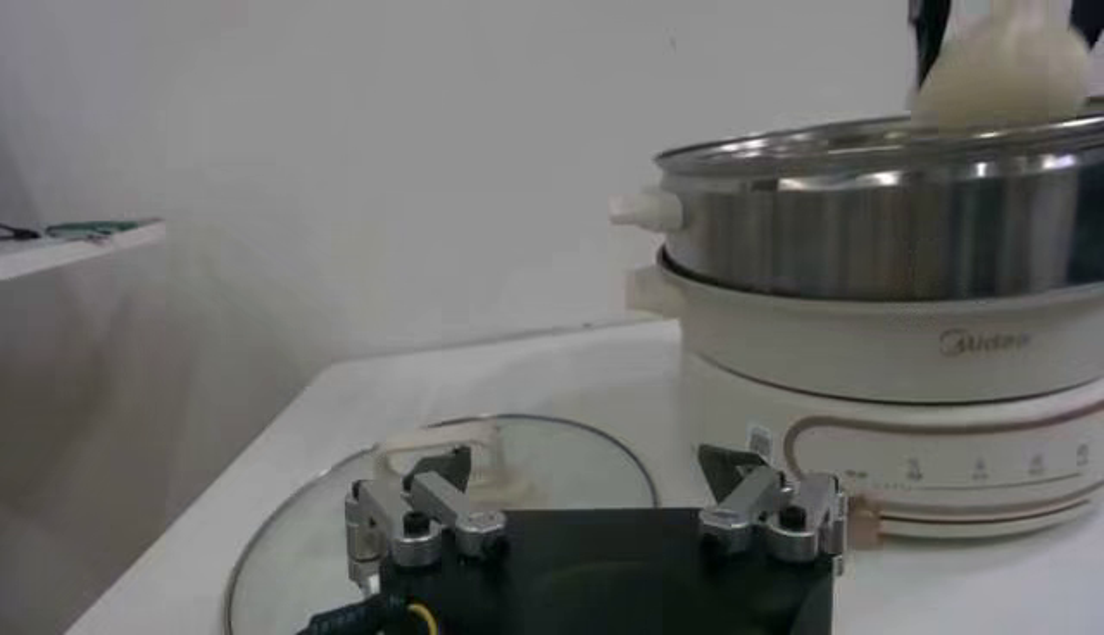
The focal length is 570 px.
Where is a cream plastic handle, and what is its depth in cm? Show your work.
Position in the image: (652, 295)
Opposite edges: (651, 312), (659, 271)
Size in the image = sqrt((659 - 651)^2 + (312 - 271)^2) = 42 px
Actual size ≈ 3.1 cm
Distance from the camera = focal length * actual size / size in the image = 570 * 3.1 / 42 = 42.1 cm
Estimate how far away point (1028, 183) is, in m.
0.24
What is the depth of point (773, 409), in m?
0.33
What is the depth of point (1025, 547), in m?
0.31
